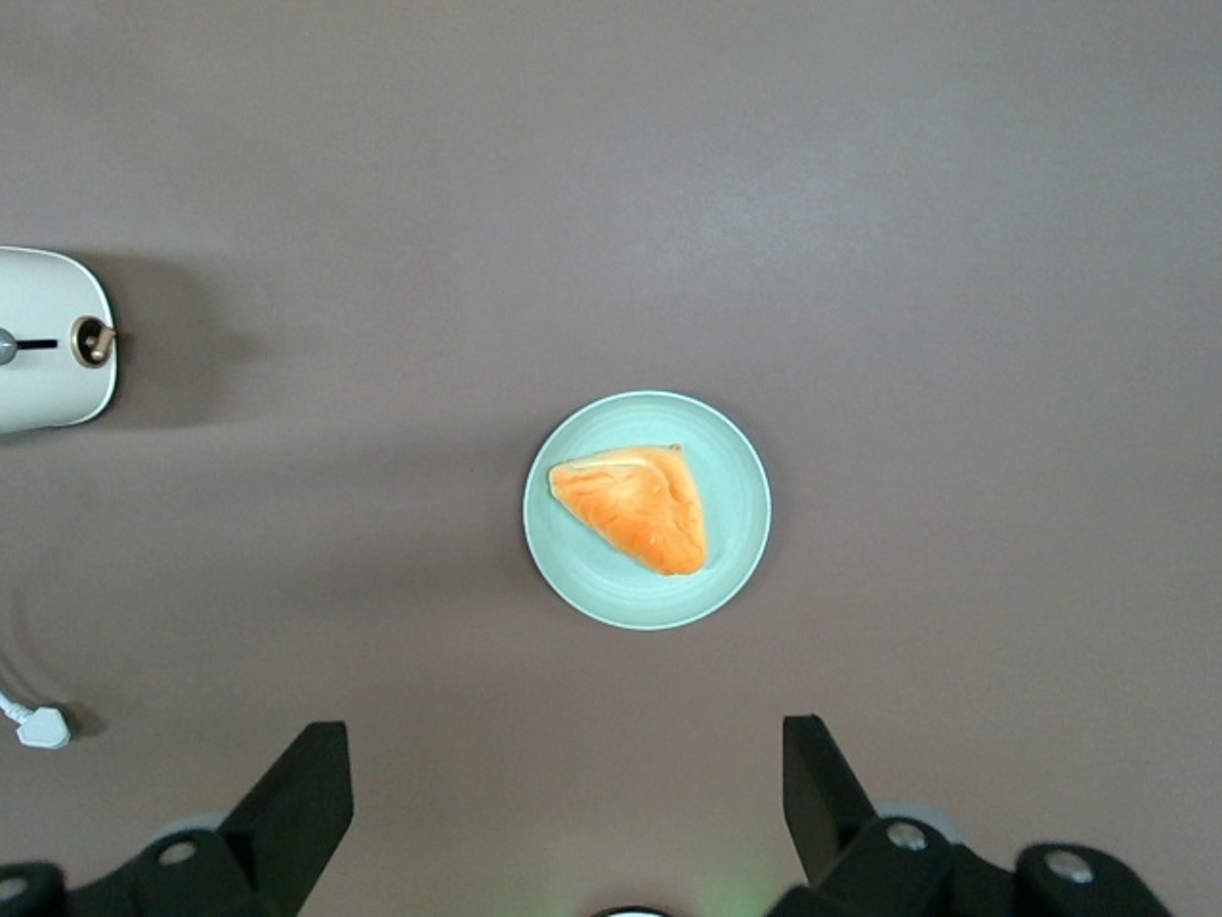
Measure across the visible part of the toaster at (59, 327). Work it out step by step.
Real size: about 13.1 cm
Edges: (59, 255), (59, 426)
Size in pixels = 426 - 255 = 171 px
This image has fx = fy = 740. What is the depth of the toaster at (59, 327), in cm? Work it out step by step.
Depth = focal length * real size / size in pixels = 740 * 13.1 / 171 = 56.7 cm
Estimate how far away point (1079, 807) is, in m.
0.671
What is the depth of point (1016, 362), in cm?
59.6
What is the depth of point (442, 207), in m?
0.577
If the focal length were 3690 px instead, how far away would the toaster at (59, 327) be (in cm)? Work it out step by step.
Depth = focal length * real size / size in pixels = 3690 * 13.1 / 171 = 282.7 cm
